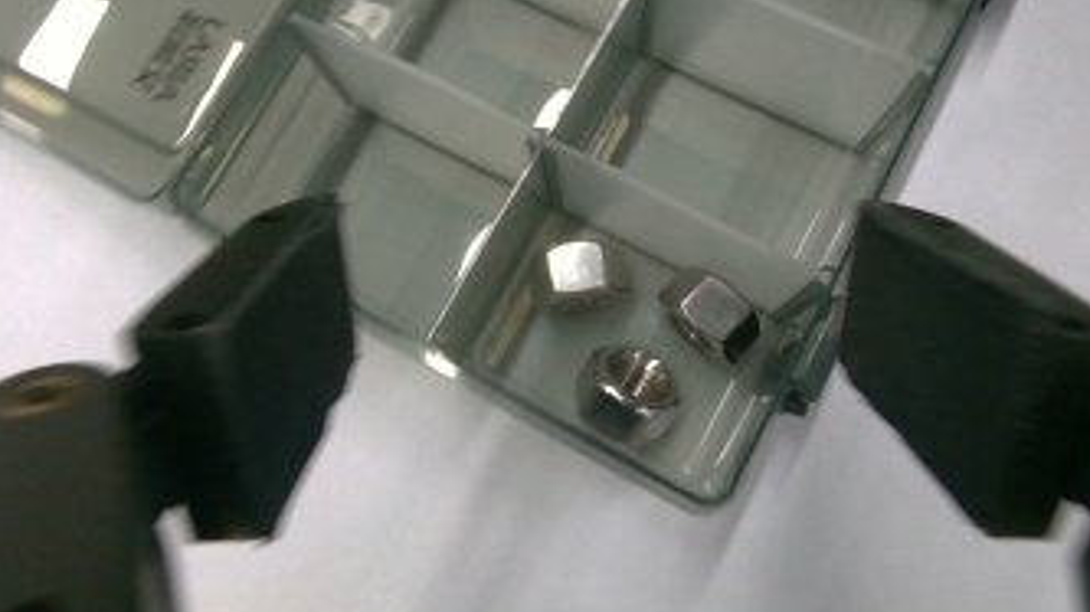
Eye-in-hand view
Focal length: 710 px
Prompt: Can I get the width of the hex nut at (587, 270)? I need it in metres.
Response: 0.020m.

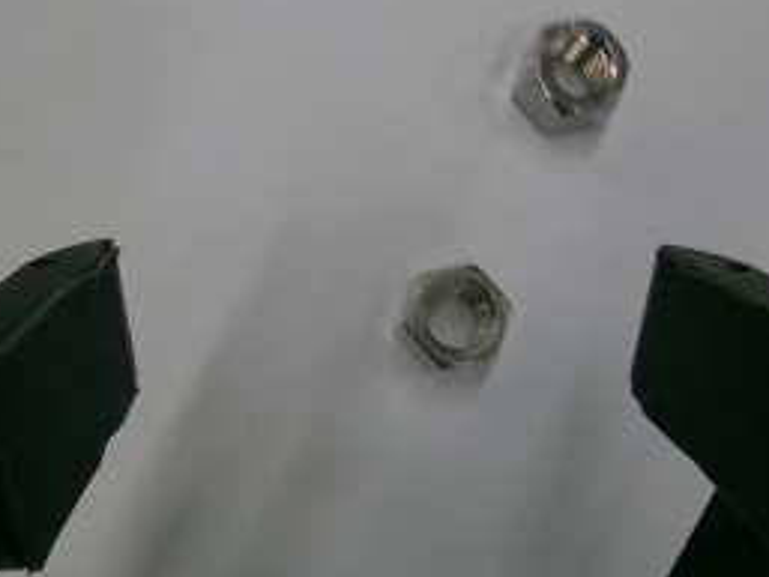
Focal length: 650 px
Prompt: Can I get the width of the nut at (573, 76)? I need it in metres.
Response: 0.021m.

